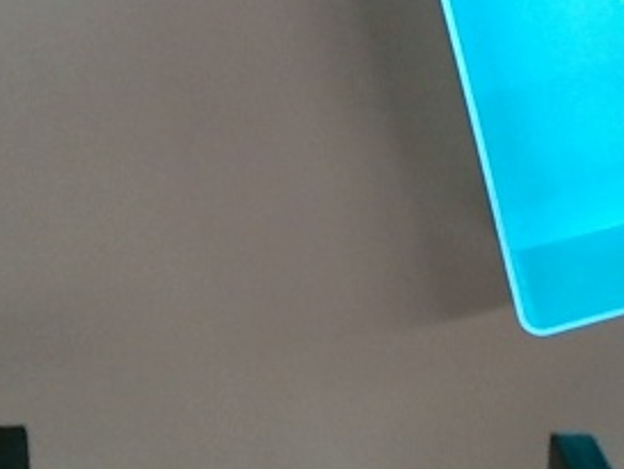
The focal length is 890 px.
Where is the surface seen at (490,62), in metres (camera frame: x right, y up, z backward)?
(0.116, 0.111, -0.562)

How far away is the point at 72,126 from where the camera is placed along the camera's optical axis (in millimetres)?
587

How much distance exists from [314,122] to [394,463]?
263 mm

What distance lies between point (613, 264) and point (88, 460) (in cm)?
40.0

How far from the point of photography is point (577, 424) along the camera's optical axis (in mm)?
655

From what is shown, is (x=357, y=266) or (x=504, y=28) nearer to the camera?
(x=504, y=28)

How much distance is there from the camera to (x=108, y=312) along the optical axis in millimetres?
632

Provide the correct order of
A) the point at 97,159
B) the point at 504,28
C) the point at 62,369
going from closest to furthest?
the point at 504,28 < the point at 97,159 < the point at 62,369

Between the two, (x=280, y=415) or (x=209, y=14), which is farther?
(x=280, y=415)

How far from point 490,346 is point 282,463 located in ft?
0.57

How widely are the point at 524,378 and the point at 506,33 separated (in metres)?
0.25

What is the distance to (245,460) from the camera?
67.2 cm

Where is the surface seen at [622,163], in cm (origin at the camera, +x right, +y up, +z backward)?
(20.8, 4.7, -58.2)

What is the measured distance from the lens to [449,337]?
633 mm

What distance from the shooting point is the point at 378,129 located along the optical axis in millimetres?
581

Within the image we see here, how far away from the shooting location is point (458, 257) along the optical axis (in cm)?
61.2

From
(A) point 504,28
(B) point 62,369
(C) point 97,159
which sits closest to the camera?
(A) point 504,28

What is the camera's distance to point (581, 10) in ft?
1.80

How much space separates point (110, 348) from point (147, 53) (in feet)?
0.70

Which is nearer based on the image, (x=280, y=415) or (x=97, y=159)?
(x=97, y=159)

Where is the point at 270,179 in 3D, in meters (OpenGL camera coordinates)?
(-0.027, 0.038, -0.595)

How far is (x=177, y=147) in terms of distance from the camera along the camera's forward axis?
1.933 feet

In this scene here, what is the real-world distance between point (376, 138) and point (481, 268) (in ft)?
0.39
